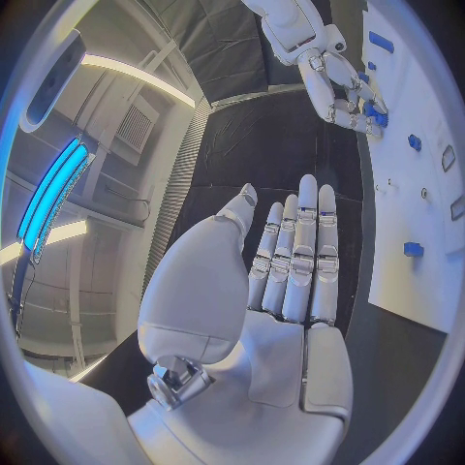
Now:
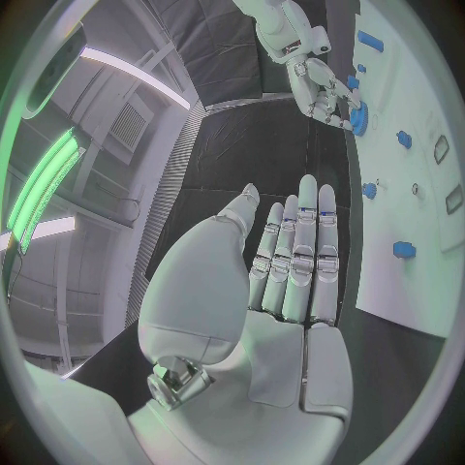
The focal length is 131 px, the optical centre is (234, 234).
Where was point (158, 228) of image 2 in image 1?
[169, 226]
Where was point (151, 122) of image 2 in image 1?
[157, 122]
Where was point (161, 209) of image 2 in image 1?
[171, 208]
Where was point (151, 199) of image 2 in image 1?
[161, 198]
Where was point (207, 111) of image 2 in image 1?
[213, 108]
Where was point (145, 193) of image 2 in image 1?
[155, 192]
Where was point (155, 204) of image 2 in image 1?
[165, 203]
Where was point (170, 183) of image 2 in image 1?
[179, 182]
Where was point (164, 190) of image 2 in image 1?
[173, 189]
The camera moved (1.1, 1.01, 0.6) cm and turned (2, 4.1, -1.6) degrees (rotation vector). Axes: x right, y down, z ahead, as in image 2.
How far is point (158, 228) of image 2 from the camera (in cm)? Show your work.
In image 1: (169, 226)
Lens distortion: too large to triangulate
Depth ≈ 109.2 cm
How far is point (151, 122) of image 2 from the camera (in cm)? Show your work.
In image 1: (157, 122)
Lens distortion: too large to triangulate
Depth ≈ 148.0 cm
